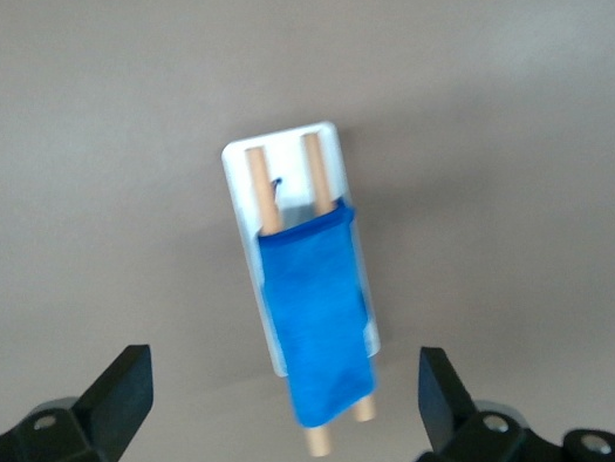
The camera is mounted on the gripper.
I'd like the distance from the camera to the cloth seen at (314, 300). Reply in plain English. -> In camera coordinates, the cloth seen at (314, 300) has a depth of 319 millimeters.
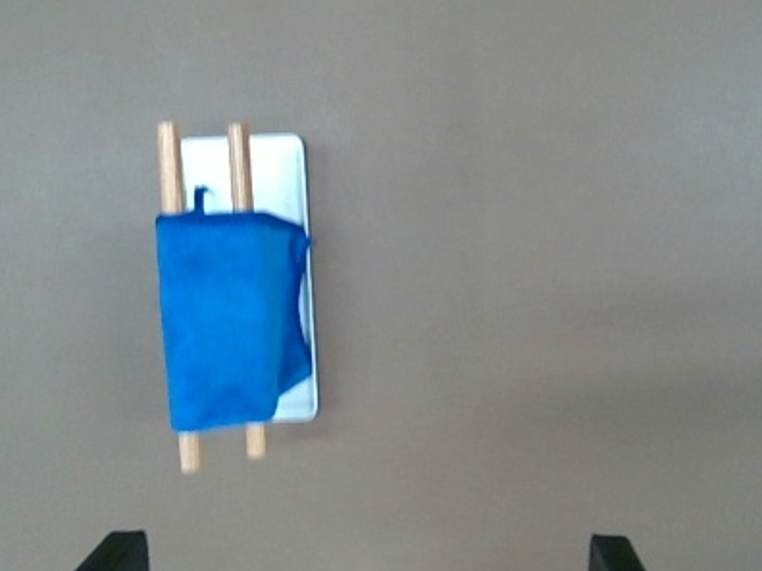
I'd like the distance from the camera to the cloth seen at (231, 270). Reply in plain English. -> In camera coordinates, the cloth seen at (231, 270) has a depth of 509 millimeters.
